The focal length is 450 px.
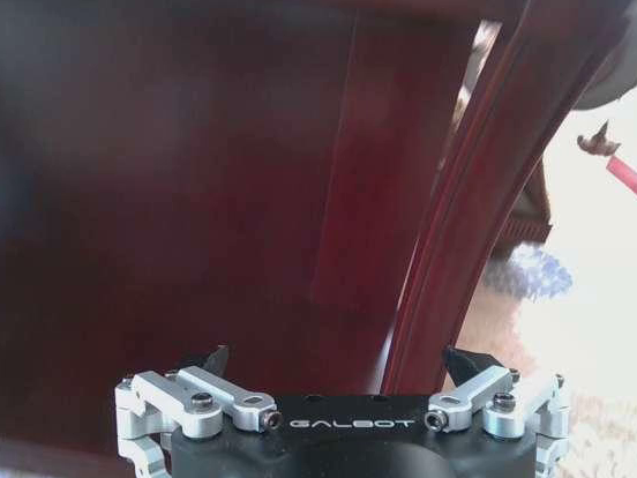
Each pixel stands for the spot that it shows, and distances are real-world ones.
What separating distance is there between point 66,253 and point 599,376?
1.185 metres

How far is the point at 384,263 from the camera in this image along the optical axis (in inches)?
35.73

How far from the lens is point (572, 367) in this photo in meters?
1.007

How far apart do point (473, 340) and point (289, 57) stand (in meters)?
0.736

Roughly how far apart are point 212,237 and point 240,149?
7.70 inches

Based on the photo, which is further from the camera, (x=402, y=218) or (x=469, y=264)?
(x=402, y=218)

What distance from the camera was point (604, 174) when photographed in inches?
87.97

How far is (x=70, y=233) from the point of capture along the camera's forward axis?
931 mm

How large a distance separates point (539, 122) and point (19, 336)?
86.9 centimetres

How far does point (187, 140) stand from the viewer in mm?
827

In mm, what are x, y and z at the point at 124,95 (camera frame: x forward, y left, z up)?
(785, 338, 250)

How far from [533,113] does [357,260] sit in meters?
0.562

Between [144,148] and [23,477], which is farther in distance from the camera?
[144,148]

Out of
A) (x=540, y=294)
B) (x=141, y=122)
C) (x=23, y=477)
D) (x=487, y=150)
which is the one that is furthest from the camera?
(x=540, y=294)

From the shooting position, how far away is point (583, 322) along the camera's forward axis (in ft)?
3.791

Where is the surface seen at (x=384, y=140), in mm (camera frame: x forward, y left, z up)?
(794, -116, 172)

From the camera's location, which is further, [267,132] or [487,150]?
[267,132]

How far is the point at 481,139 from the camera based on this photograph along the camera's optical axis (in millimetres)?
397

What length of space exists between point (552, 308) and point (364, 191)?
69.5 centimetres

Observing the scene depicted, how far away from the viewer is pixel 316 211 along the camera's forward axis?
34.39 inches

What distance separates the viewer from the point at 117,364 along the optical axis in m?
0.758

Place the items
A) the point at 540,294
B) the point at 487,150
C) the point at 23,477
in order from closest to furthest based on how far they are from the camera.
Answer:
the point at 487,150 < the point at 23,477 < the point at 540,294

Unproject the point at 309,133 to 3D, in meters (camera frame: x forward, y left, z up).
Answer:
(0.802, 0.015, 0.186)
